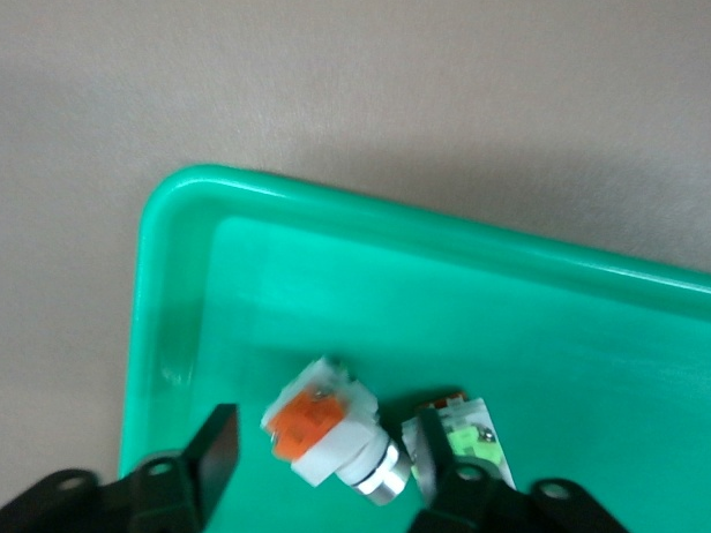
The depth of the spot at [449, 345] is 197 millimeters.
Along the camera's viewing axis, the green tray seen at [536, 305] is 190 millimeters out.
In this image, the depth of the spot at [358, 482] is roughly 183 millimeters.
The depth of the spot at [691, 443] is 198 millimeters.
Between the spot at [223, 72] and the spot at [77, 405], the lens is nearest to the spot at [223, 72].
